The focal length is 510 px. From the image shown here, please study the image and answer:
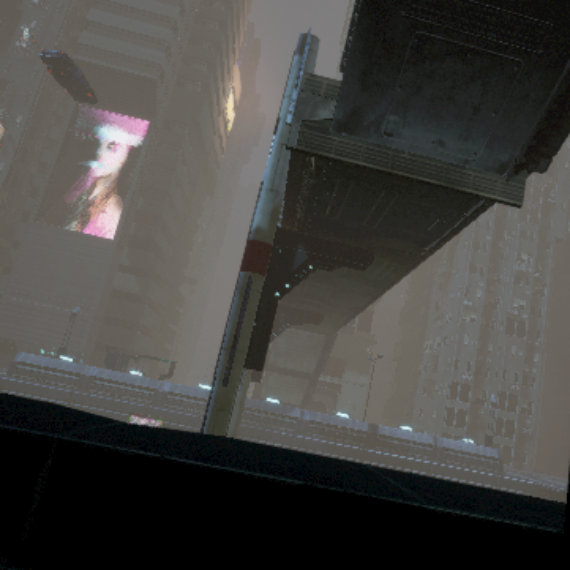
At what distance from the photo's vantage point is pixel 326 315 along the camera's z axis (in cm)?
3191

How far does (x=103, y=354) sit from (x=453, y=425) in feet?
131

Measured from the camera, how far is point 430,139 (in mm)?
11081

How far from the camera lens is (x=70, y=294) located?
2148 inches

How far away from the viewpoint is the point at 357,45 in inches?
394

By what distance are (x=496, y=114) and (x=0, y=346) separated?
5546 centimetres

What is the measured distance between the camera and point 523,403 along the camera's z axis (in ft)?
193

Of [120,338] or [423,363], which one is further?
[423,363]

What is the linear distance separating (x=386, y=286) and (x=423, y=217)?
8.29 metres

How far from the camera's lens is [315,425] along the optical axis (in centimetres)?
4243

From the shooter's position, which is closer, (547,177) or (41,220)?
(41,220)

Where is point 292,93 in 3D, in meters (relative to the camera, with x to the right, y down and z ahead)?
(0.36, -6.50, 17.47)

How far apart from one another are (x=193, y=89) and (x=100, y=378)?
127 ft

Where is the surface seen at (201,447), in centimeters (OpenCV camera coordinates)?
(-34, 69, 216)

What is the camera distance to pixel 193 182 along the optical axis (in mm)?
78590

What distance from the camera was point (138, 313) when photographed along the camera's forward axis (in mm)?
57463

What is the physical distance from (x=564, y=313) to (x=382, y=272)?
66.0 meters

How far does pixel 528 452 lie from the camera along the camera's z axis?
188 feet

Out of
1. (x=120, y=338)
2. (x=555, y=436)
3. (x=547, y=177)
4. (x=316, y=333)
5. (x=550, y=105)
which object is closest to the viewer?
(x=550, y=105)

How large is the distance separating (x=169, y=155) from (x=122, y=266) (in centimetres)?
1425

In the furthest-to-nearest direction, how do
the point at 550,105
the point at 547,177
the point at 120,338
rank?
the point at 547,177, the point at 120,338, the point at 550,105

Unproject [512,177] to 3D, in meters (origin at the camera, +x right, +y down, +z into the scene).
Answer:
(5.25, -2.44, 11.19)
